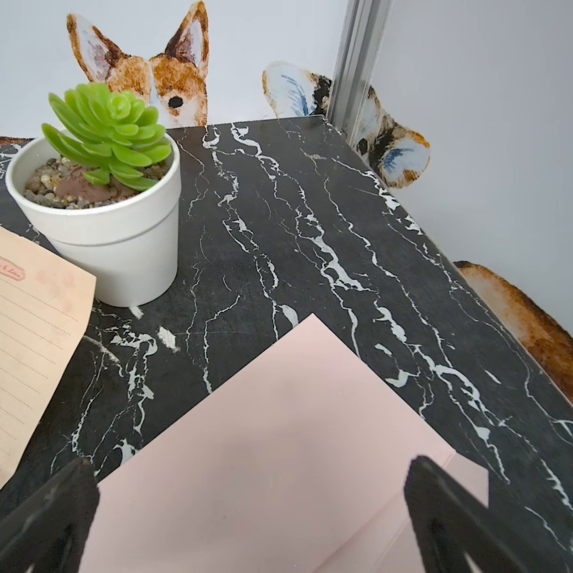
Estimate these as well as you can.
[INFO] the pink envelope at (267, 484) vert. offset from the tool axis, wrist cam: Down 6.8 cm.
[INFO] TCP vertical move in camera frame for the small white pot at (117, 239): Up.
[INFO] the pink envelope at (267, 484) z distance from camera: 16.4 cm.
[INFO] the small white pot lateral side vs the fingertips: Left.
